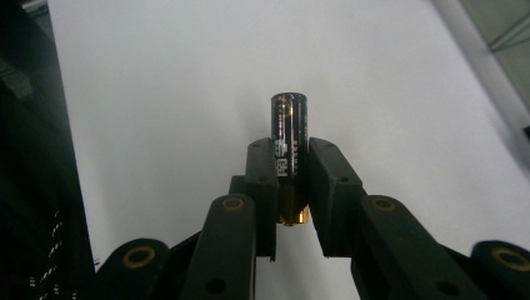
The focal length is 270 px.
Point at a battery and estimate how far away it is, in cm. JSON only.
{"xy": [289, 103], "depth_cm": 10.2}
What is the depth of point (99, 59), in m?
0.170
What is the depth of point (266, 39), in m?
0.164
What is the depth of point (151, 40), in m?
0.170
